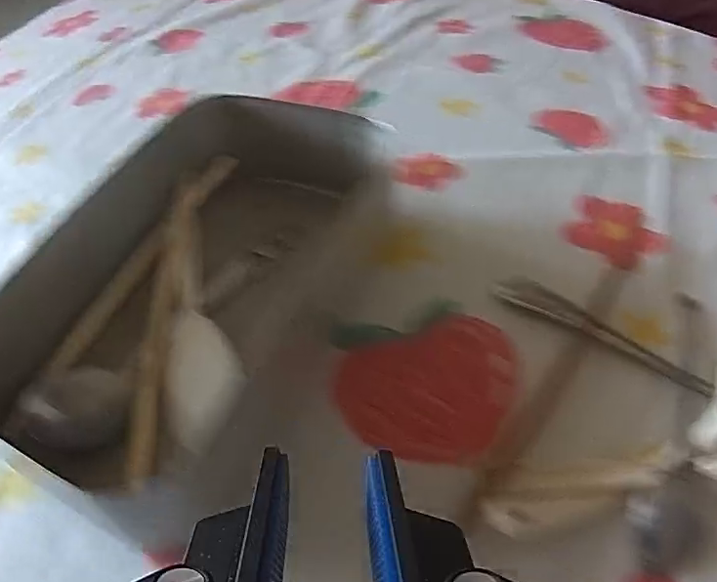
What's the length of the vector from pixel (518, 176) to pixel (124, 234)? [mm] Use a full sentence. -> The 3D distance between pixel (518, 176) and pixel (124, 234) comes to 217 mm.
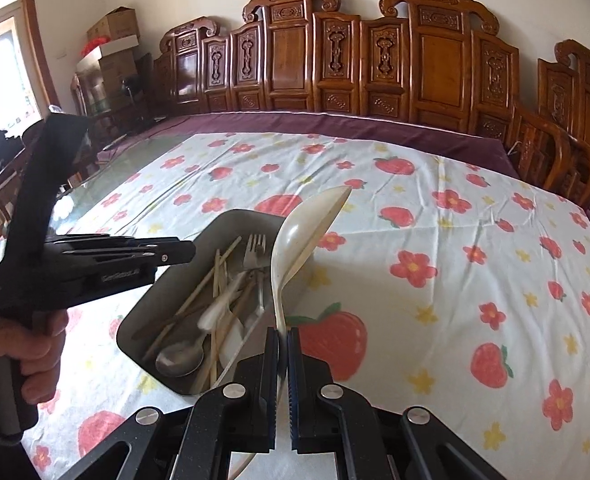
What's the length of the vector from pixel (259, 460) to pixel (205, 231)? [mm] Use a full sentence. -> The 3D distance between pixel (259, 460) and pixel (205, 231) comes to 242 mm.
